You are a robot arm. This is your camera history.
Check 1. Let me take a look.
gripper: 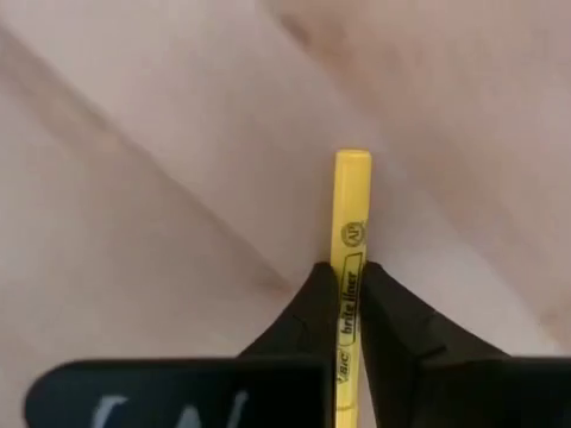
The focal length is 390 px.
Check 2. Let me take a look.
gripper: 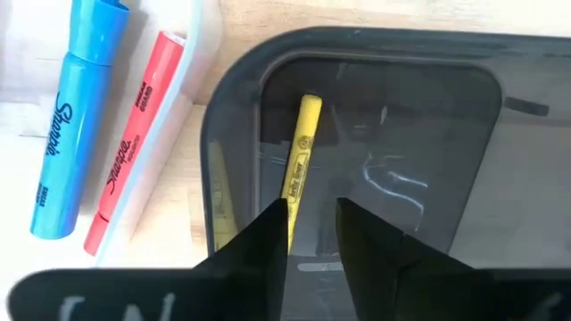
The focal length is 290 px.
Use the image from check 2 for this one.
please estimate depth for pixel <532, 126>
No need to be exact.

Approximately 0.15 m

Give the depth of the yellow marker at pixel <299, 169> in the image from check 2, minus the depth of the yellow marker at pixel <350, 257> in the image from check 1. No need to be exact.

0.04 m

